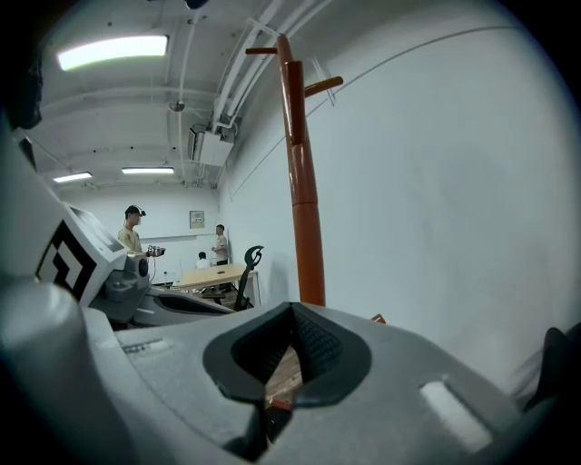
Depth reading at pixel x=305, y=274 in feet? 0.5 ft
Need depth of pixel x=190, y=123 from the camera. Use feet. 5.7 ft
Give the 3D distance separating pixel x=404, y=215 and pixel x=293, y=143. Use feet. 2.0 ft
